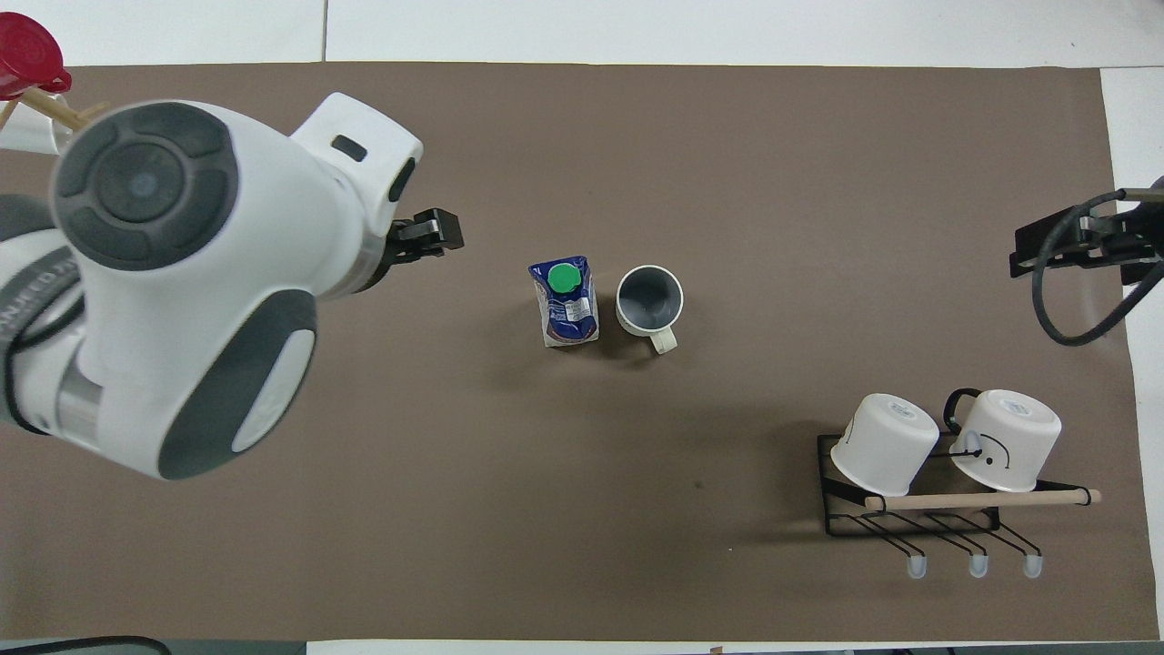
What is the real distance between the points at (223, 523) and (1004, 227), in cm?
113.8
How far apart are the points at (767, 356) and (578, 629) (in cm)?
44.0
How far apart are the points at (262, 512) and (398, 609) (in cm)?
22.0
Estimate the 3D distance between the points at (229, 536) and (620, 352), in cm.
56.8
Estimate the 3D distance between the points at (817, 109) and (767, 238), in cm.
20.3
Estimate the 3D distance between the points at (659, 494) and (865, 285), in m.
0.401
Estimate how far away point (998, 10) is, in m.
0.913
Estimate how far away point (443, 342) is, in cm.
85.3
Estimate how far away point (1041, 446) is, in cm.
68.4
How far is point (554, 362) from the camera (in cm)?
85.2
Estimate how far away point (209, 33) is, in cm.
91.3
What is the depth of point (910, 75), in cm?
88.9
